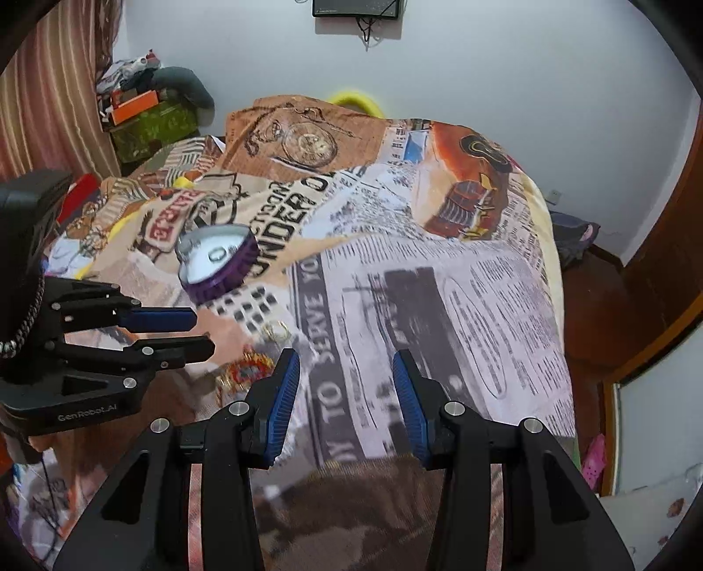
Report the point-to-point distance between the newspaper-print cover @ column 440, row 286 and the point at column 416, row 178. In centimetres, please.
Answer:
25.3cm.
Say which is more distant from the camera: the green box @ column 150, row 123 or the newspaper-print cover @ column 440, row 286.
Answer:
The green box.
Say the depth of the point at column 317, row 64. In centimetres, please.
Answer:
100.6cm.
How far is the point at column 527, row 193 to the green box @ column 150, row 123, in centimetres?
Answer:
171.7cm.
